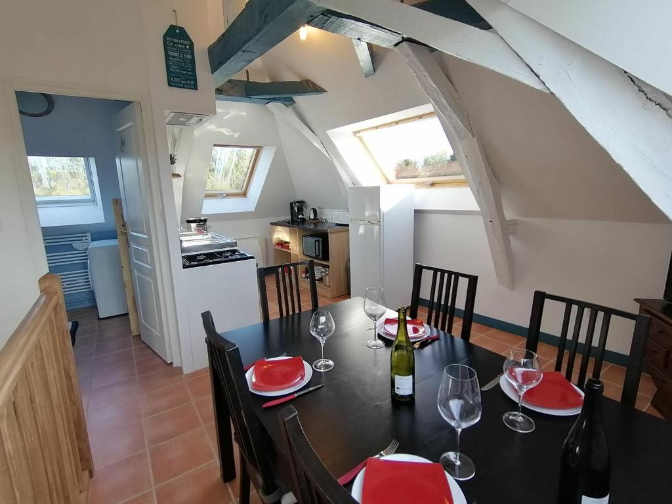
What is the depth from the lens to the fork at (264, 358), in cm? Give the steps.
Opposite edges: (244, 368), (285, 352)
True span parallel to the image plane ~ 17.1 cm
Span in pixels = sqrt((285 - 244)**2 + (368 - 352)**2) = 44 px
Focal length ~ 340 px
Distance = focal length * true span / span in pixels = 340 * 17.1 / 44 = 132.1 cm
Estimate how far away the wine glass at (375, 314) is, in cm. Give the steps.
Opposite edges: (373, 286), (378, 348)
True span parallel to the image plane ~ 27.8 cm
Span in pixels = sqrt((378 - 373)**2 + (348 - 286)**2) = 62 px
Distance = focal length * true span / span in pixels = 340 * 27.8 / 62 = 152.5 cm
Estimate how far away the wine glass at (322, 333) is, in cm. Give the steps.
Opposite edges: (322, 310), (322, 372)
True span parallel to the image plane ~ 25.1 cm
Span in pixels = 372 - 310 = 62 px
Distance = focal length * true span / span in pixels = 340 * 25.1 / 62 = 137.6 cm
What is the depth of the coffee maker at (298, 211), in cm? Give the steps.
Opposite edges: (297, 199), (297, 222)
True span parallel to the image plane ~ 34.2 cm
Span in pixels = 222 - 199 = 23 px
Distance = focal length * true span / span in pixels = 340 * 34.2 / 23 = 505.6 cm
